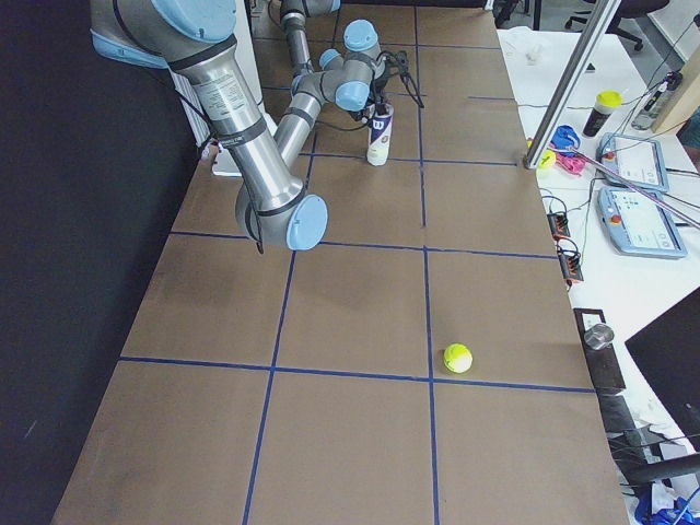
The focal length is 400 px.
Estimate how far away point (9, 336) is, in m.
0.789
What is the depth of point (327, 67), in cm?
137.0
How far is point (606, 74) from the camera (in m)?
1.966
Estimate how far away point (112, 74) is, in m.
1.028
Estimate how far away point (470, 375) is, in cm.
100.9
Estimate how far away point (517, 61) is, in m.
2.045
